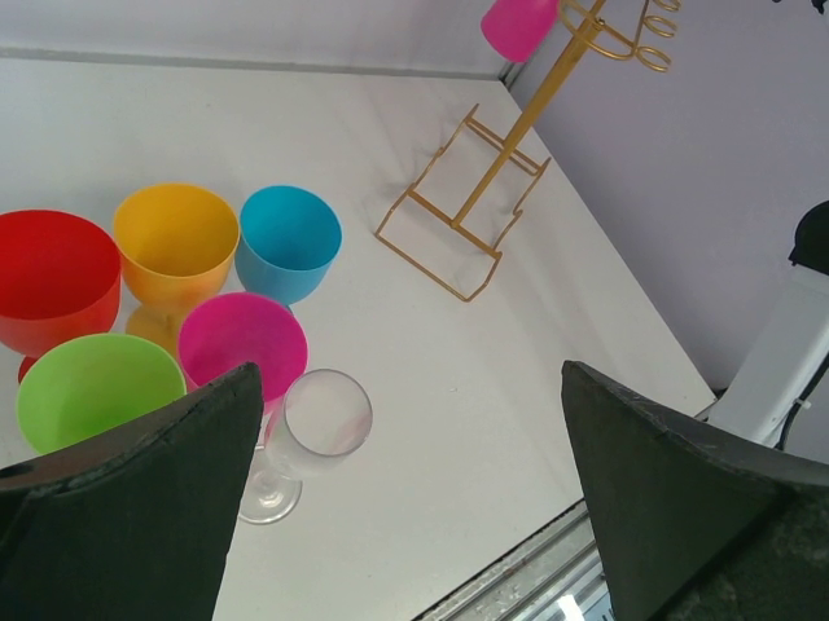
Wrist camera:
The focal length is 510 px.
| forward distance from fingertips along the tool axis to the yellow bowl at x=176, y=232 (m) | 0.224 |
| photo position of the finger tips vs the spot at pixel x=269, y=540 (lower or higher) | higher |
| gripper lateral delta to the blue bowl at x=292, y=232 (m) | left: 0.107 |
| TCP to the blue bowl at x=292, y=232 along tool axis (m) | 0.257 |
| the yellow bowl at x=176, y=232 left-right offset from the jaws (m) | left: 0.189 |
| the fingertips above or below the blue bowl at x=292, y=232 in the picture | below |
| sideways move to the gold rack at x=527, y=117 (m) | right: 0.118 |
